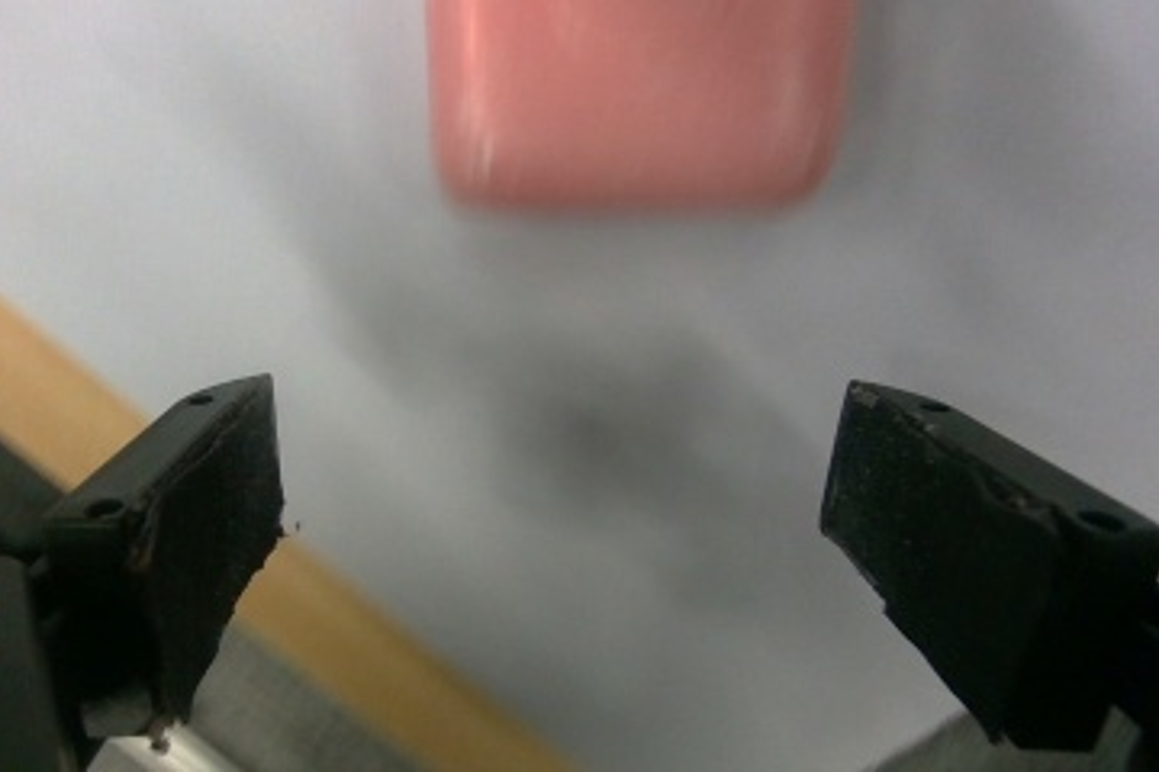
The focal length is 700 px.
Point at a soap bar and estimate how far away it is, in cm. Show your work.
Location: (635, 98)
Edges: (433, 104), (841, 104)
Span in pixels = 841 − 433 = 408 px
Actual span ≈ 5.3 cm
Distance = focal length × actual span / span in pixels = 700 × 5.3 / 408 = 9.1 cm
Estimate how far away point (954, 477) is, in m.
0.072
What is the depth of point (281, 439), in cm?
14.5
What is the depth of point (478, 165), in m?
0.095
